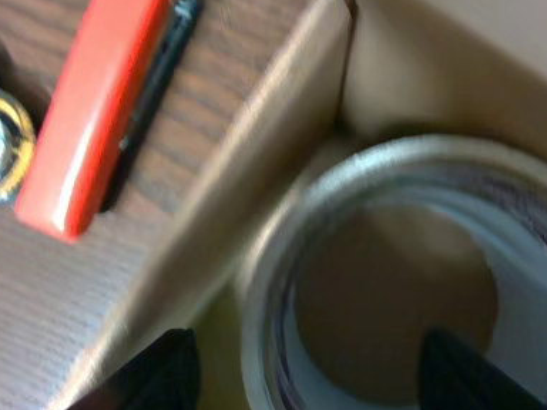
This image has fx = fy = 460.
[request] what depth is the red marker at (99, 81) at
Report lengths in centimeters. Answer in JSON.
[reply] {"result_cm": 14.6}
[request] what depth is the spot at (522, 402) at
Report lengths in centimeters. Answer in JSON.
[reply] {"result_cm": 6.0}
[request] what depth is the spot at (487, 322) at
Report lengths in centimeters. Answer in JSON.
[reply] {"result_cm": 16.8}
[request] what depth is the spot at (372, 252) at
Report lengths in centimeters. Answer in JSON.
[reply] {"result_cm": 17.3}
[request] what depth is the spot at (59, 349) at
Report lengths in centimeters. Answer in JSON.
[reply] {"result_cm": 18.2}
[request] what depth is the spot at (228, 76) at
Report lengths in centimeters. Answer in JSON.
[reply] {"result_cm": 18.3}
